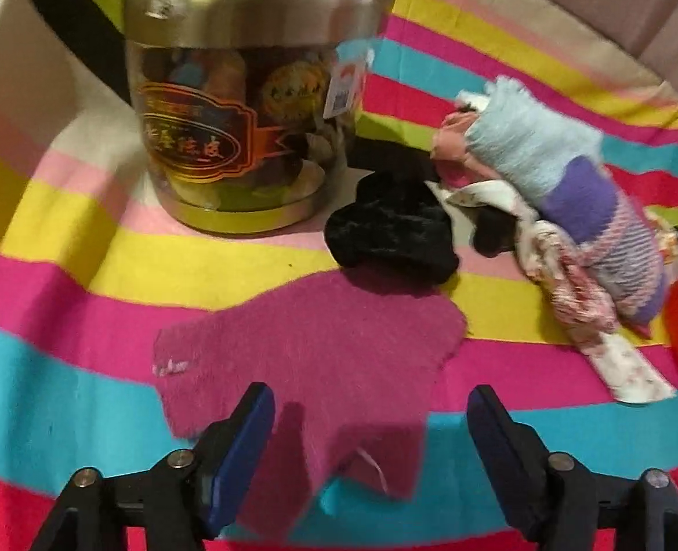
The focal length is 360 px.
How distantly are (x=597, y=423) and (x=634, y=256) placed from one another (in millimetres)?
116

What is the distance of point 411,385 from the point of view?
16.3 cm

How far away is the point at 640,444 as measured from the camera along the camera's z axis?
0.158 m

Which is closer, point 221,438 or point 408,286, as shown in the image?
point 221,438

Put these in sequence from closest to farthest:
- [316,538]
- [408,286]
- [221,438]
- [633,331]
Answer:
[221,438]
[316,538]
[408,286]
[633,331]

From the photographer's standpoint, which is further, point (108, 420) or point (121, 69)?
point (121, 69)

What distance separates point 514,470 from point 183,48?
0.171 m

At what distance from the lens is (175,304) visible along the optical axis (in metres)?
0.168

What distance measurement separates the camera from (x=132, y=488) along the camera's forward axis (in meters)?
0.066

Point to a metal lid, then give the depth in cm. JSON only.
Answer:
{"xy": [257, 4], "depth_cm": 9.8}

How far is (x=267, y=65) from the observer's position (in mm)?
119

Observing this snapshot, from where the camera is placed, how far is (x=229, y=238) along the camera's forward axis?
0.196 metres

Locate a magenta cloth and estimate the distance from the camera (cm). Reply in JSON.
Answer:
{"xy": [312, 350], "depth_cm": 15.4}

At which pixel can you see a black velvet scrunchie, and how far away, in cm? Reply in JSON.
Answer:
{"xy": [392, 235], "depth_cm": 15.5}

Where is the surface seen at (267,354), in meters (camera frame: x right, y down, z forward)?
(-0.031, 0.033, 0.149)

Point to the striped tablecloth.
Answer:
[39,253]

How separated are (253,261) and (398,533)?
153 mm

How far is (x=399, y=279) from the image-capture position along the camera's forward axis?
0.179 meters

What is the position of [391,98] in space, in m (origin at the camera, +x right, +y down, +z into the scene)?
(0.048, -0.174, 0.318)

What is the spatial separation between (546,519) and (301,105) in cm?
16.4

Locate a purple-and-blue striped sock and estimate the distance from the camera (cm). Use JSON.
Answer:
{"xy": [584, 199], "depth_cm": 18.5}

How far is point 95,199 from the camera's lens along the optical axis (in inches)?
6.65
